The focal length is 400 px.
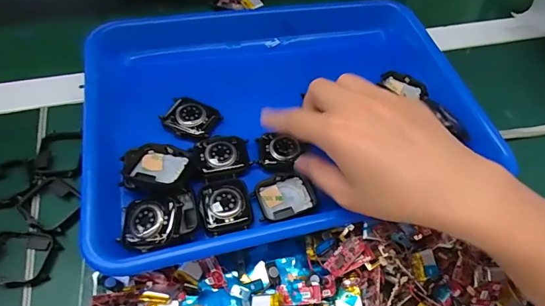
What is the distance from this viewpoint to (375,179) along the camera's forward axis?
22.8 cm

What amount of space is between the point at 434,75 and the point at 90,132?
1.014 ft

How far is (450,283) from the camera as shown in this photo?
0.907ft

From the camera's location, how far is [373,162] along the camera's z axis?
0.228m

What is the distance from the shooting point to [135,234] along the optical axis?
273 mm

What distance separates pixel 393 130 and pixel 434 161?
0.096 ft

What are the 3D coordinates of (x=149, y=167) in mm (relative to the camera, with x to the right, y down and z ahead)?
(-92, 11, 303)

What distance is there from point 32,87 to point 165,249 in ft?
0.774

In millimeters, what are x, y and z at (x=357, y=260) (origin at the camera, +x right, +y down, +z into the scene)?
(59, 74, 269)

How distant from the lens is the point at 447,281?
277mm

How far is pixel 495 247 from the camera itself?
214mm

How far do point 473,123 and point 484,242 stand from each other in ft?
0.512

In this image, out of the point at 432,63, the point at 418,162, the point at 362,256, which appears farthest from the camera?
the point at 432,63

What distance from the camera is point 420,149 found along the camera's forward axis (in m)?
0.220

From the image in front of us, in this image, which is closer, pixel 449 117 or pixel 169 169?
pixel 169 169

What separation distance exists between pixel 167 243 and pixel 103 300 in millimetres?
51

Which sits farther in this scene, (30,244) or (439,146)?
(30,244)

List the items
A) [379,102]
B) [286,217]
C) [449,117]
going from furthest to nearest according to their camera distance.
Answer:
[449,117] > [286,217] > [379,102]

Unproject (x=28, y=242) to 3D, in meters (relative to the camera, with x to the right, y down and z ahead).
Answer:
(-0.177, 0.065, 0.299)

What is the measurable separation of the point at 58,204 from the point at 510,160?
14.15 inches

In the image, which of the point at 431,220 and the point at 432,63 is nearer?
the point at 431,220

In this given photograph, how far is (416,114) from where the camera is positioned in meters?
0.241

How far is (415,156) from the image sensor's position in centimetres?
21.8
